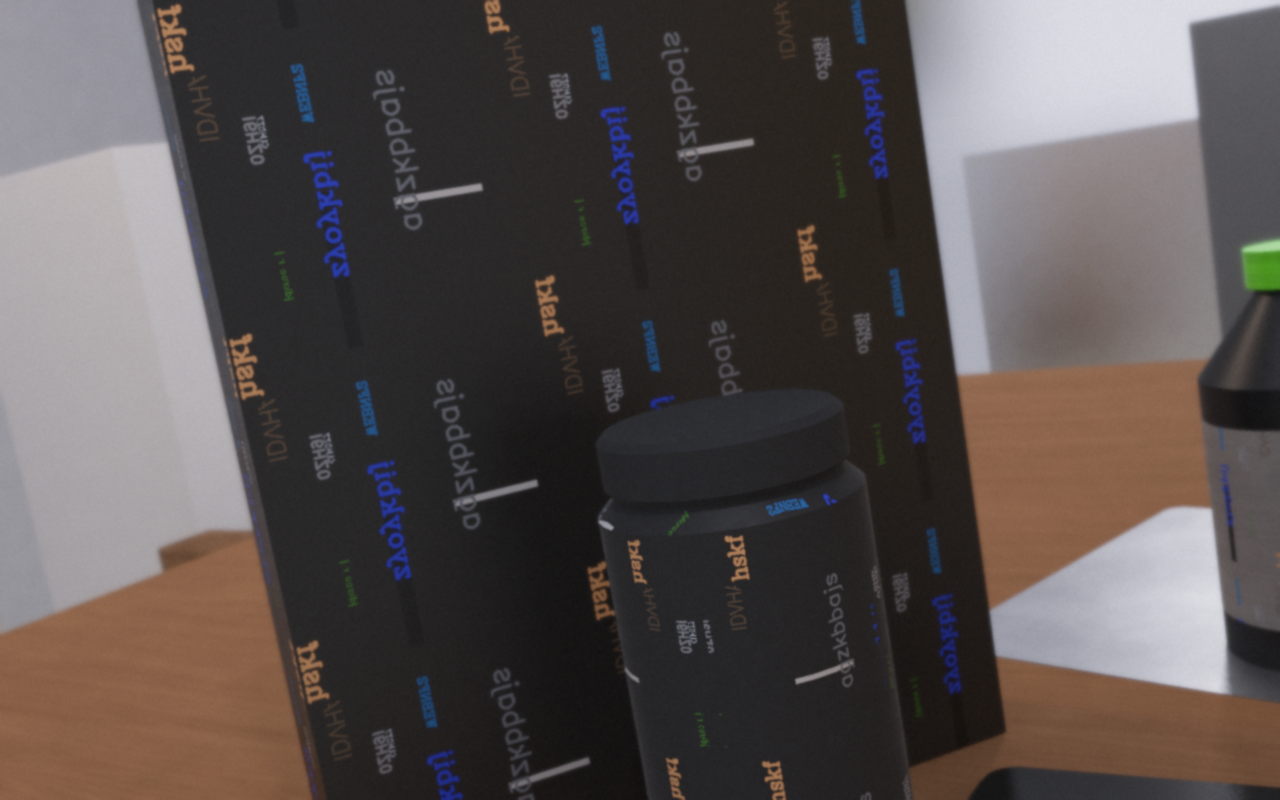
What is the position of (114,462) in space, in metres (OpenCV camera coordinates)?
(-1.020, 0.121, 2.664)

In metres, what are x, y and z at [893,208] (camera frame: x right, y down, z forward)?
(0.079, -0.059, 0.426)

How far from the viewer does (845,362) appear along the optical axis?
16.69 inches

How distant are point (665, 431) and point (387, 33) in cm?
13.6

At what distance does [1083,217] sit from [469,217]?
3058mm

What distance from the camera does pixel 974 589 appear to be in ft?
1.471

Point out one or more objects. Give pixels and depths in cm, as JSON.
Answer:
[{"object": "jar", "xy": [751, 602], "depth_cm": 30.2}]

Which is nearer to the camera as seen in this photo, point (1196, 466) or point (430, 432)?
point (430, 432)

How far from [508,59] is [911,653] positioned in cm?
22.4

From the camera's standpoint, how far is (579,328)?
0.391m

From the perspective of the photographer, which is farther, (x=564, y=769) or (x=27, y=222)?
(x=27, y=222)

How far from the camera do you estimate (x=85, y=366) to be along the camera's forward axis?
264.8 cm

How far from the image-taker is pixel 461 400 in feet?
1.246

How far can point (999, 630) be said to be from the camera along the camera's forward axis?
552 millimetres

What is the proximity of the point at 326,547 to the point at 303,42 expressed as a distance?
0.437 feet

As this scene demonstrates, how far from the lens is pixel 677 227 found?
0.400 metres

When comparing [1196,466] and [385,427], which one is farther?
[1196,466]

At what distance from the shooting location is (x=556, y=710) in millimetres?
397
